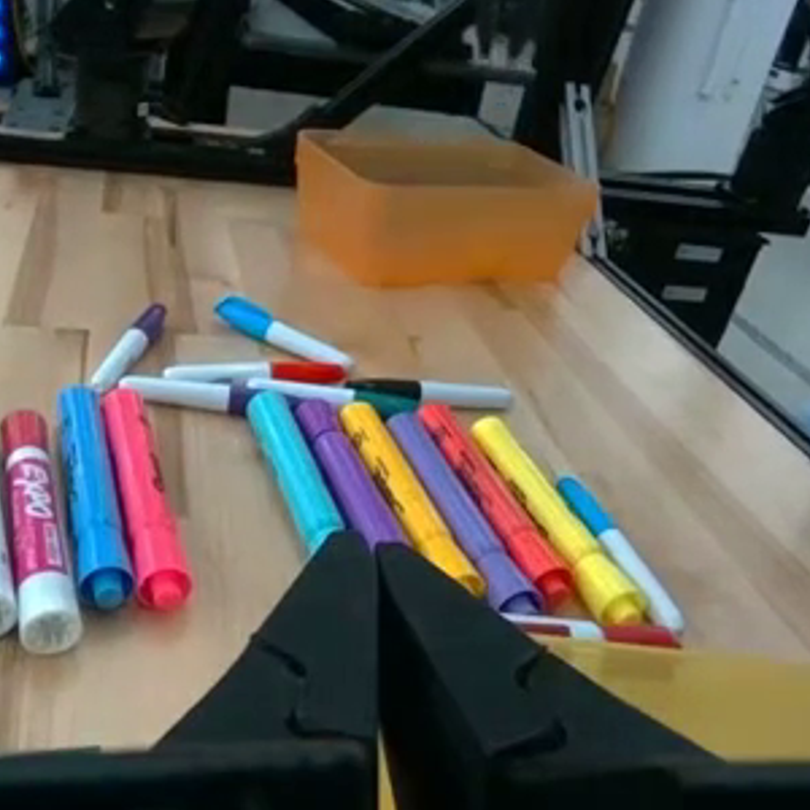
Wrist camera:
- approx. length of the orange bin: 7.9 in
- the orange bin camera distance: 22.4 in
